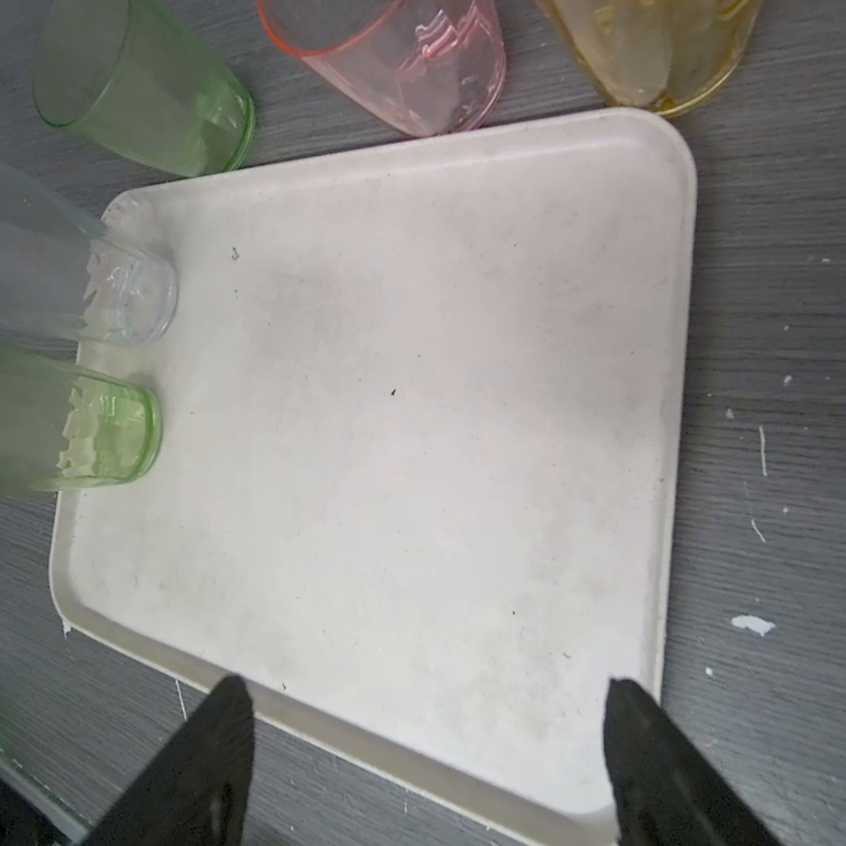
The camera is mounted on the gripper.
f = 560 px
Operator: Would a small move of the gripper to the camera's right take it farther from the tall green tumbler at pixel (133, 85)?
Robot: Yes.
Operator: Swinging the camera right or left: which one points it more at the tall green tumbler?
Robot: Left.
